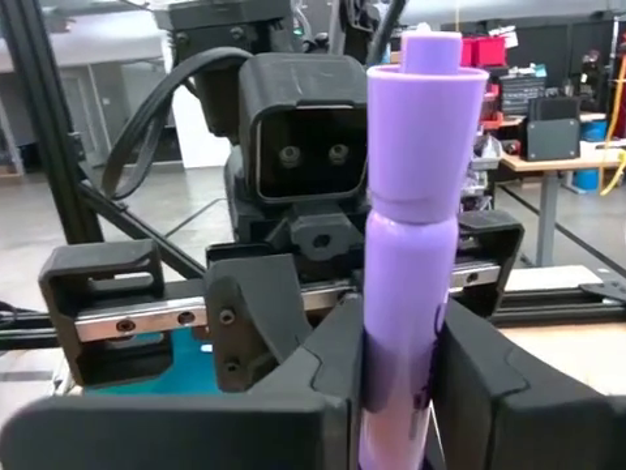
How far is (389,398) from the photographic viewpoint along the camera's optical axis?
86mm

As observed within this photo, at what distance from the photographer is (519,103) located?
2.13 meters

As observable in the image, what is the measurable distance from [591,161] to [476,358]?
6.967ft

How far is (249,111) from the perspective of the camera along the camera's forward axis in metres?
0.14

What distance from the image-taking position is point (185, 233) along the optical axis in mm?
3606

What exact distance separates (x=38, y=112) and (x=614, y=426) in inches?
24.35

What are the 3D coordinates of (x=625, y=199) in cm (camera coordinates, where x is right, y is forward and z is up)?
(271.4, 341.8, 31.2)

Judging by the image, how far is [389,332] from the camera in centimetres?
8.0

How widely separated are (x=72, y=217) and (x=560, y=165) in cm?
193.2

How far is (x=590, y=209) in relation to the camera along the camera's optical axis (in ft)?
10.70

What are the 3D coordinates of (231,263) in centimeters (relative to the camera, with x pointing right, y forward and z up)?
(-2.6, 14.1, -0.9)

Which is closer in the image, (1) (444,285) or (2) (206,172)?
(1) (444,285)

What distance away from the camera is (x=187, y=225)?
3780 mm

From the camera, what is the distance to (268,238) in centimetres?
16.6

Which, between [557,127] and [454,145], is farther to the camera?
[557,127]

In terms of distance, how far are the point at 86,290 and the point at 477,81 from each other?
0.476 ft

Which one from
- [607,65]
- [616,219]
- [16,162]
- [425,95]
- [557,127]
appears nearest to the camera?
[425,95]

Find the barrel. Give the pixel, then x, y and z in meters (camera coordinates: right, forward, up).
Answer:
(406, 294), at (0.017, 0.076, -0.011)
